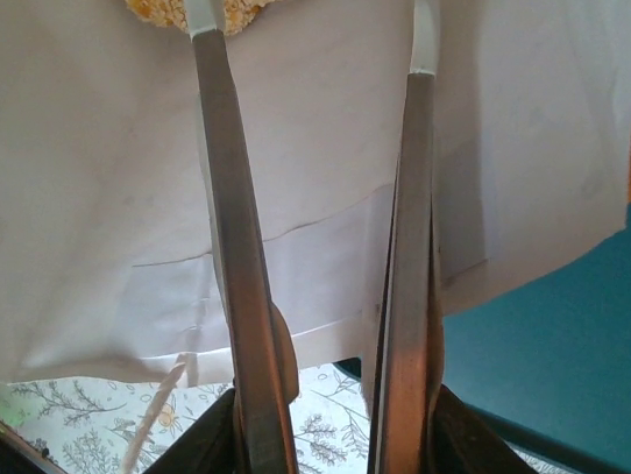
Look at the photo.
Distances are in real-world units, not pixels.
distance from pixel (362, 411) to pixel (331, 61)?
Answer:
Best guess: 208 mm.
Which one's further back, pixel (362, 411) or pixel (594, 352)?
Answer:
It would be pixel (362, 411).
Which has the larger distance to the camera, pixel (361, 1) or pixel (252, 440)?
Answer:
I think pixel (361, 1).
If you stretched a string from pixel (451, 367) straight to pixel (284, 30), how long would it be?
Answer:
I'd say 212 mm.
